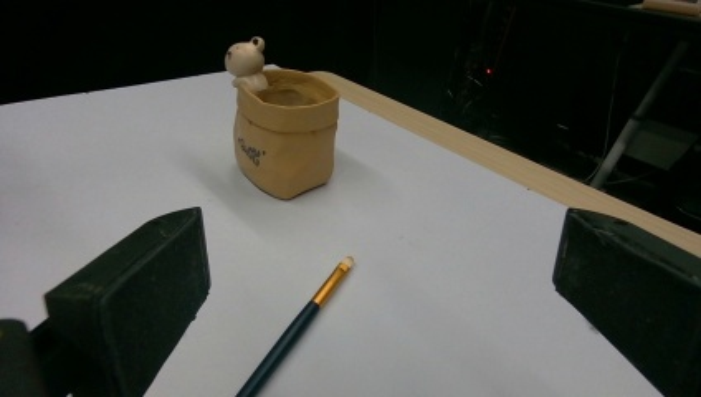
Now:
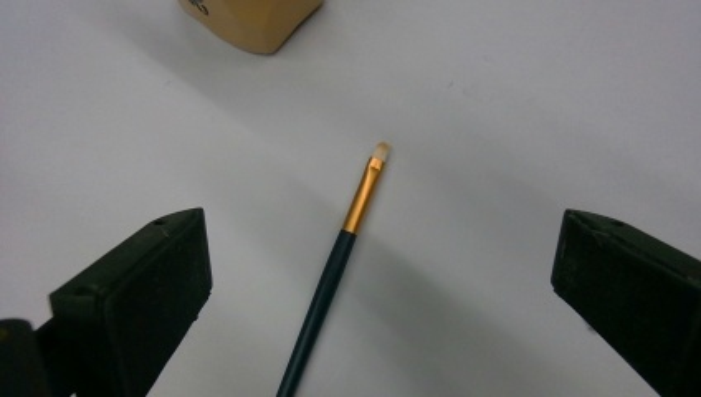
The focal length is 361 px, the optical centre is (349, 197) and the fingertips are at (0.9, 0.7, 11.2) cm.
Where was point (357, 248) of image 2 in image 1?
[320, 315]
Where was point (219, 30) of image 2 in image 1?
[257, 179]
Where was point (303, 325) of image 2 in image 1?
[267, 354]
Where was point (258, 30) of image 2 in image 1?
[286, 179]
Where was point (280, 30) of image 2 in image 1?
[298, 185]
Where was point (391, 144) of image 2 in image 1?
[355, 260]
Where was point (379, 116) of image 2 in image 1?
[350, 244]
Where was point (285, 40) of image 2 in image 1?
[298, 194]
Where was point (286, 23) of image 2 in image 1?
[303, 183]
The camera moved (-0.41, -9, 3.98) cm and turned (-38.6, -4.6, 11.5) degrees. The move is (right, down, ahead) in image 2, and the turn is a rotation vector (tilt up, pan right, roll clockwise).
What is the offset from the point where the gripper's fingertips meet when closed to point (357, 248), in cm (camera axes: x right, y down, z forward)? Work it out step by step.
Match in image 1: (320, 315)
Lens distortion: small
With the camera's turn undone = (320, 315) rotated by (38.6, 4.6, -11.5) degrees = (349, 64)
Disparity in y = 64 − 248 = -184 px
Pixels from centre = 64 − 197 = -133 px
Depth = (focal length × move down − pixels from centre × move ahead) ÷ disparity = (361 × (-9) − (-133) × 3.98) ÷ (-184) = (-3249 − (-529.34)) ÷ (-184) = -2719.66 ÷ (-184) = 14.8 cm
Right of the camera = (x − centre x) × depth ÷ focal length = (357 − 349) × 14.8 ÷ 361 = 0.3 cm
Down from the camera = (y − centre y) × depth ÷ focal length = (248 − 197) × 14.8 ÷ 361 = 2.1 cm
From the fingertips = (right, down, depth) − fingertips = (0.3, 2.1, 14.8) − (0.9, 0.7, 11.2) = (-0.6, 1.4, 3.6) cm
Between the fingers? no
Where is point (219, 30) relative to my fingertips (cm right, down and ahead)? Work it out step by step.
Match in image 1: (257, 179)
Lens distortion: small
With the camera's turn undone = (257, 179) rotated by (38.6, 4.6, -11.5) degrees = (234, -90)
Disparity in y = -90 − 30 = -120 px
Pixels from centre = -90 − 197 = -287 px
Depth = (focal length × move down − pixels from centre × move ahead) ÷ disparity = (361 × (-9) − (-287) × 3.98) ÷ (-120) = (-3249 − (-1142.26)) ÷ (-120) = -2106.74 ÷ (-120) = 17.6 cm
Right of the camera = (x − centre x) × depth ÷ focal length = (219 − 349) × 17.6 ÷ 361 = -6.3 cm
Down from the camera = (y − centre y) × depth ÷ focal length = (30 − 197) × 17.6 ÷ 361 = -8.1 cm
From the fingertips = (right, down, depth) − fingertips = (-6.3, -8.1, 17.6) − (0.9, 0.7, 11.2) = (-7.2, -8.8, 6.4) cm
Between the fingers? no
